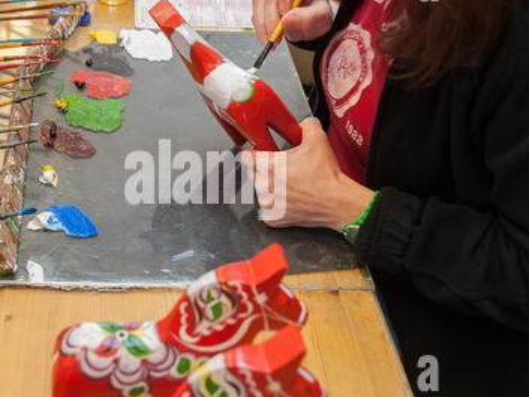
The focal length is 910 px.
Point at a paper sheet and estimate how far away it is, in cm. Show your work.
Pixel: (201, 9)
Edges: (135, 8), (251, 9)
Apparent size = √((251 − 135)² + (9 − 8)²) = 116 px
Real size ≈ 16.4 cm
Depth = focal length × real size ÷ apparent size = 910 × 16.4 ÷ 116 = 128.7 cm
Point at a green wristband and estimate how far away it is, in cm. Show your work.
Pixel: (358, 222)
Edges: (346, 240), (378, 192)
Apparent size = √((378 − 346)² + (240 − 192)²) = 58 px
Real size ≈ 5.8 cm
Depth = focal length × real size ÷ apparent size = 910 × 5.8 ÷ 58 = 91.0 cm
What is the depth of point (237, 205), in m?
0.98
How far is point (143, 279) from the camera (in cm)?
89.4
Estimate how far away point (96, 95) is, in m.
1.09
